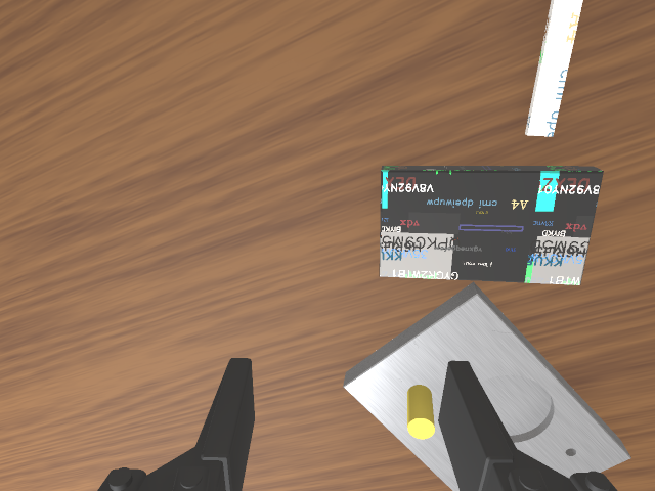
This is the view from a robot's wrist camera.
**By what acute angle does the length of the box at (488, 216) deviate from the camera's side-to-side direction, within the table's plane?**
2 deg

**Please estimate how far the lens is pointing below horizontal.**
67 deg

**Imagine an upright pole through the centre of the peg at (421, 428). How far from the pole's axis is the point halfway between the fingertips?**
2.6 in

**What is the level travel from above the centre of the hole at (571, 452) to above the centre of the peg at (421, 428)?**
3.2 in

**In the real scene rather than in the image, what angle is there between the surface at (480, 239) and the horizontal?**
0 deg

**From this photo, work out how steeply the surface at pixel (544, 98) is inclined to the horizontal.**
0 deg

